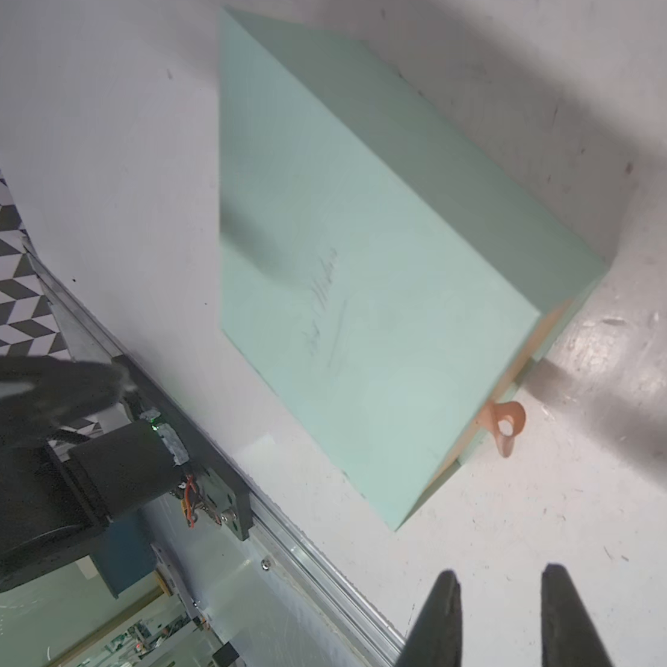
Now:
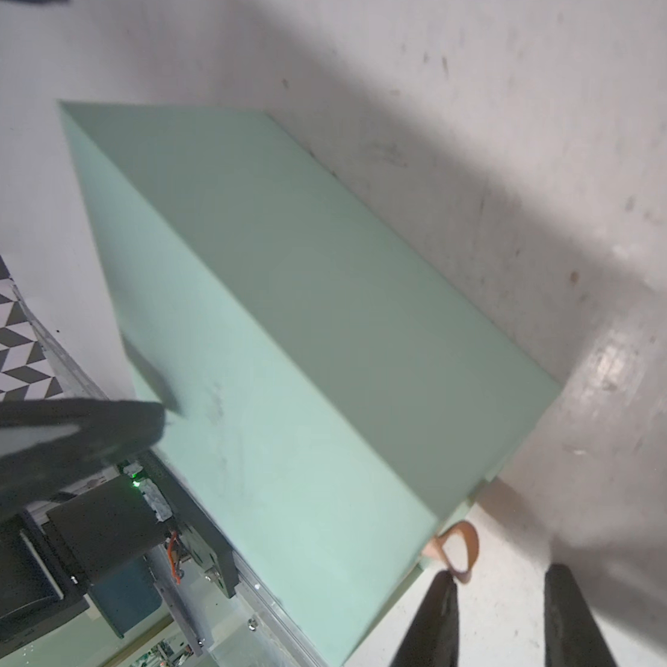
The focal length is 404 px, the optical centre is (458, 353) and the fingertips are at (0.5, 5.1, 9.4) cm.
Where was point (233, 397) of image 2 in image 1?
[348, 259]
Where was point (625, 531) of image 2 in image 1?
[653, 389]
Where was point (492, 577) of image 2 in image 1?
[528, 460]
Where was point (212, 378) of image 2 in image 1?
[328, 244]
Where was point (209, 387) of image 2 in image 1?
[323, 255]
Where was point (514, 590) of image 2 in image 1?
[548, 468]
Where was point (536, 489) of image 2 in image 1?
[578, 364]
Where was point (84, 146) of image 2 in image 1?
[242, 39]
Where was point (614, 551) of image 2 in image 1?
[643, 409]
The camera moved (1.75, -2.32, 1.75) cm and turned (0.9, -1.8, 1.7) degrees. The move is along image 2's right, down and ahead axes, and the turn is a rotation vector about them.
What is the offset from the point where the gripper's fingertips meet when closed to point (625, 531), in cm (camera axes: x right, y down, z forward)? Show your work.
Same point in image 1: (653, 389)
Lens distortion: small
Without the rotation = (653, 389) rotated by (-0.9, 1.8, -1.7) degrees = (670, 390)
Disparity in y = 390 - 531 = -141 px
Pixels from centre = 390 - 353 = 37 px
Depth = (focal length × move down - pixels from centre × move ahead) / disparity = (404 × (-2.32) - 37 × 1.75) / (-141) = (-937.28 - 64.75) / (-141) = -1002.03 / (-141) = 7.1 cm
Right of the camera ≈ 2.9 cm
Down from the camera ≈ 2.9 cm
Offset = (right, down, depth) - fingertips = (2.9, 2.9, 7.1) - (0.5, 5.1, 9.4) = (2.4, -2.2, -2.3) cm
Would the fingertips close on that exact spot? no
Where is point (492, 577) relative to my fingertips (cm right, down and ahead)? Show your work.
Same point in image 1: (528, 460)
Lens distortion: small
Without the rotation = (528, 460) rotated by (-0.9, 1.8, -1.7) degrees = (545, 465)
Disparity in y = 465 - 577 = -112 px
Pixels from centre = 465 - 353 = 112 px
Depth = (focal length × move down - pixels from centre × move ahead) / disparity = (404 × (-2.32) - 112 × 1.75) / (-112) = (-937.28 - 196) / (-112) = -1133.28 / (-112) = 10.1 cm
Right of the camera ≈ 0.8 cm
Down from the camera ≈ 5.2 cm
Offset = (right, down, depth) - fingertips = (0.8, 5.2, 10.1) - (0.5, 5.1, 9.4) = (0.3, 0.1, 0.7) cm
Would the fingertips close on that exact spot? maybe
